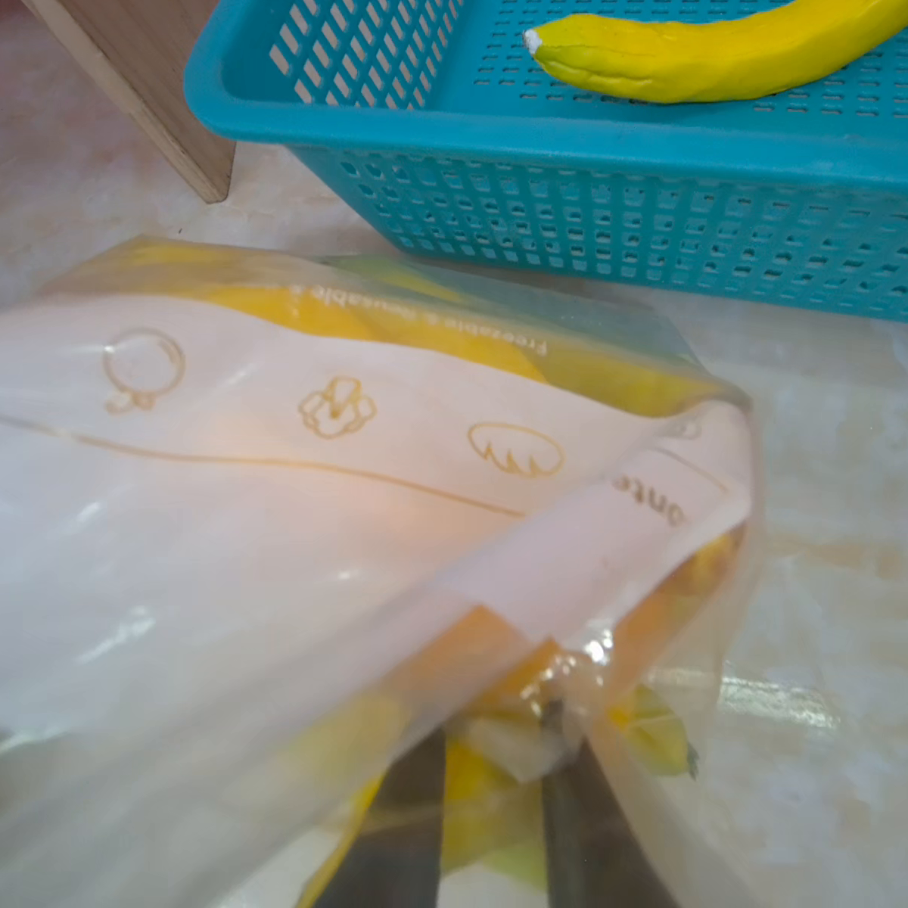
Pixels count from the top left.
Question: To get the tool pointing straight at the banana at (747, 58), which way do I go and by how much? (Unit: meters) Tell me briefly.
Answer: Needs 0.118 metres right and 0.129 metres up to point at the banana at (747, 58).

Question: What's the approach distance from the fingertips to the banana at (747, 58)? (Unit: meters) Tell me briefly.
Answer: About 0.221 metres, forward only.

